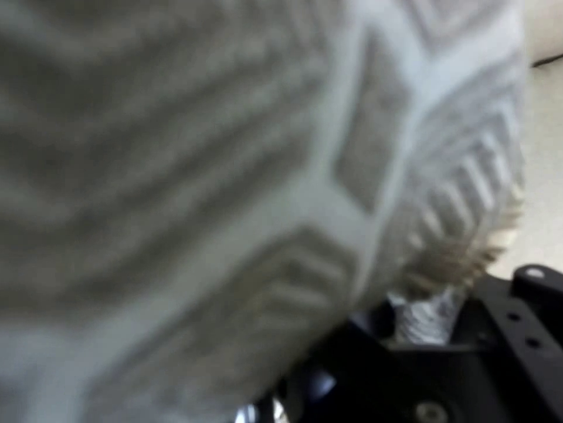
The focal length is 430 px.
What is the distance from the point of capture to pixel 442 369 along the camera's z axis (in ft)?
0.268

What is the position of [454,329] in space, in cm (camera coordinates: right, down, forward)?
(4.4, 3.0, 10.7)

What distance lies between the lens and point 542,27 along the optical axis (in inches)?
19.94

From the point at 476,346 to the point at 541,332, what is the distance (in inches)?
0.54

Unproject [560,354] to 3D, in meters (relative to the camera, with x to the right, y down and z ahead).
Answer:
(0.056, 0.029, 0.082)

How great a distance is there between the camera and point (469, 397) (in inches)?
3.12

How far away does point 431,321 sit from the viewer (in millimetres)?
101

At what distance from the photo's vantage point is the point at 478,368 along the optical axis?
88mm

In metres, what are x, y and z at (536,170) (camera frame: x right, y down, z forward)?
(0.278, -0.045, 0.449)

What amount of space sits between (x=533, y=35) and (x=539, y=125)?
0.127m

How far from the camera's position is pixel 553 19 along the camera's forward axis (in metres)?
0.503

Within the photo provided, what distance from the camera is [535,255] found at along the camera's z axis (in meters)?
0.422

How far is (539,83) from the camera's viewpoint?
504 mm

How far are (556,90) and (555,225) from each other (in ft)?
0.573

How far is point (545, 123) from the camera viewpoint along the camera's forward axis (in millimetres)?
469
